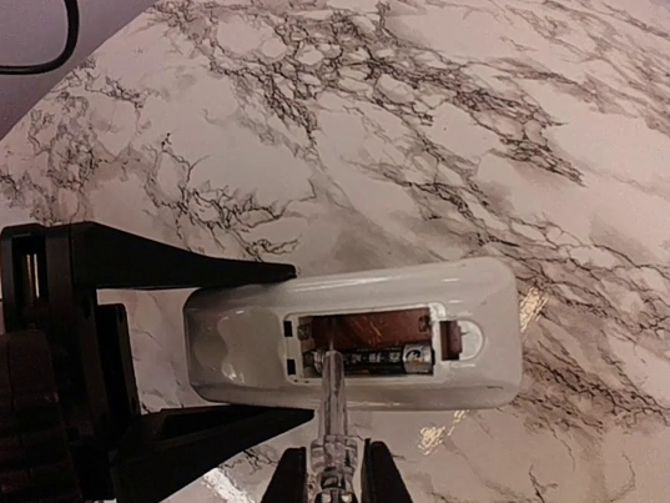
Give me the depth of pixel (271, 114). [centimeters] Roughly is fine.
About 34 centimeters
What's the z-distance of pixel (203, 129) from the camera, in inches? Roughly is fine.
About 14 inches
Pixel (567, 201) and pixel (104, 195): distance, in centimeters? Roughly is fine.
About 37 centimeters
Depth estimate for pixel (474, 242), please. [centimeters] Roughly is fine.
About 26 centimeters
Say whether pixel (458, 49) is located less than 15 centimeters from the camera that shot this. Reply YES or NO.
NO
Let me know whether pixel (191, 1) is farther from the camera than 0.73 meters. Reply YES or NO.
NO
